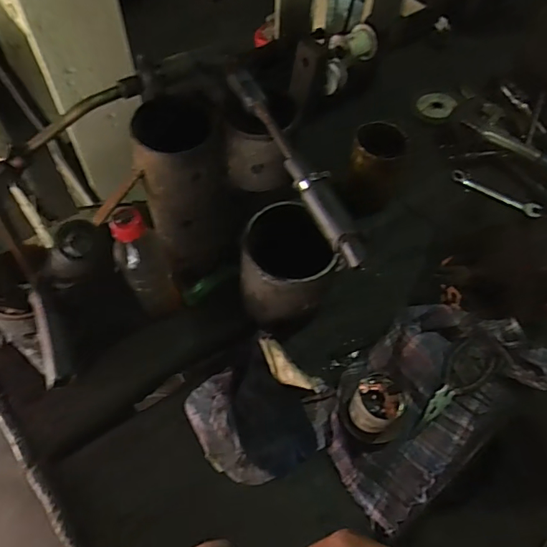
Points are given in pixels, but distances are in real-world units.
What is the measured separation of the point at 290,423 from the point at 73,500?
247 mm

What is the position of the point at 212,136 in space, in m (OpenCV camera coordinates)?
(-0.062, -0.141, 0.482)

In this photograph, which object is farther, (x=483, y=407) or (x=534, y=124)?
(x=534, y=124)

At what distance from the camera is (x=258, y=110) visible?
475 mm

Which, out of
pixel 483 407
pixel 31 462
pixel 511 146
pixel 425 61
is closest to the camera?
pixel 31 462

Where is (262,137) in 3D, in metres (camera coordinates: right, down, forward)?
(-0.011, -0.137, 0.472)

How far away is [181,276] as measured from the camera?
1.998ft

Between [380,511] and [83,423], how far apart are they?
1.132ft

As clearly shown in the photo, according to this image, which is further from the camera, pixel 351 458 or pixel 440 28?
pixel 440 28

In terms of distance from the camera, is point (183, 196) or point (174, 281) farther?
point (174, 281)

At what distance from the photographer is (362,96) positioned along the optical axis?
82.6cm

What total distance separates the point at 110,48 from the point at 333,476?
0.641 metres

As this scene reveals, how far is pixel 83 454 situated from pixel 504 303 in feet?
1.808

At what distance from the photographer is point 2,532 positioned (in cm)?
122.8

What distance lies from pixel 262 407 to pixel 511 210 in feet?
1.643

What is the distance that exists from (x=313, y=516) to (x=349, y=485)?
0.051 m

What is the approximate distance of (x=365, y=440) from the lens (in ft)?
1.783

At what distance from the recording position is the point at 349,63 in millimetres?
754

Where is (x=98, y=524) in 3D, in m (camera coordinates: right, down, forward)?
(-0.182, 0.259, 0.493)

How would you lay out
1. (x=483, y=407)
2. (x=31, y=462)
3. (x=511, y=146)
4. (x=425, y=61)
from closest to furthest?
(x=31, y=462), (x=483, y=407), (x=511, y=146), (x=425, y=61)

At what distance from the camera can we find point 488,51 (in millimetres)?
911

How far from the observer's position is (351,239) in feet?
1.324

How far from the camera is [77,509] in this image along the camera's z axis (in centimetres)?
50.3
